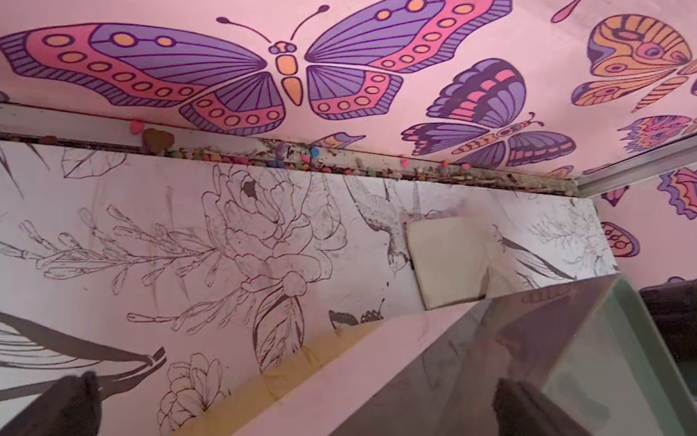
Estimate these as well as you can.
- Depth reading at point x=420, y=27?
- 30.1 centimetres
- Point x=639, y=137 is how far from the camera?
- 67.6 centimetres
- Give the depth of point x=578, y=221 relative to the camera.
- 74.4 centimetres
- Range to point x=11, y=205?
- 24.1 centimetres
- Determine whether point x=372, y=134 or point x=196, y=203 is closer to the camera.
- point x=196, y=203
